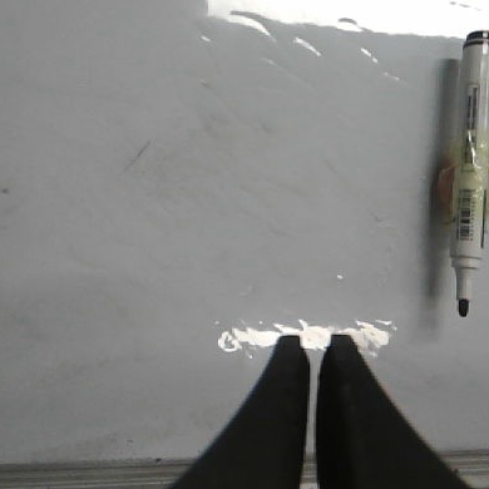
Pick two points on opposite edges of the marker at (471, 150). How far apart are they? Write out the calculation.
Real size ≈ 13.5 cm
Edges: (467, 310), (474, 32)
Size in pixels = √((474 - 467)² + (310 - 32)²) = 278 px
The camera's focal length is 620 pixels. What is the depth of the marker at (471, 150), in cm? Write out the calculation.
Distance = focal length × real size / size in pixels = 620 × 13.5 / 278 = 30.1 cm
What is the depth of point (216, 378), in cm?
26.3
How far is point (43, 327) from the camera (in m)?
0.245
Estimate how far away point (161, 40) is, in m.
0.269
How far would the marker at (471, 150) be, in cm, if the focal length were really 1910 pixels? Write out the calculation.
Distance = focal length × real size / size in pixels = 1910 × 13.5 / 278 = 92.8 cm
